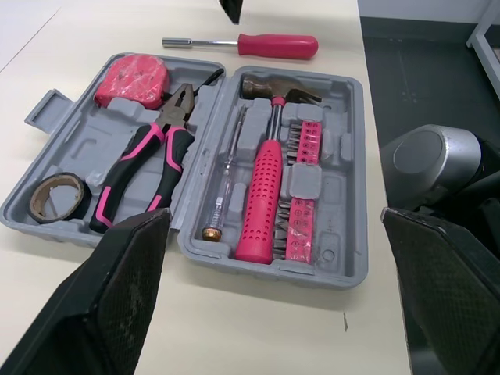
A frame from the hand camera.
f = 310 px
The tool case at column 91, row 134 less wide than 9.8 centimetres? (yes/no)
no
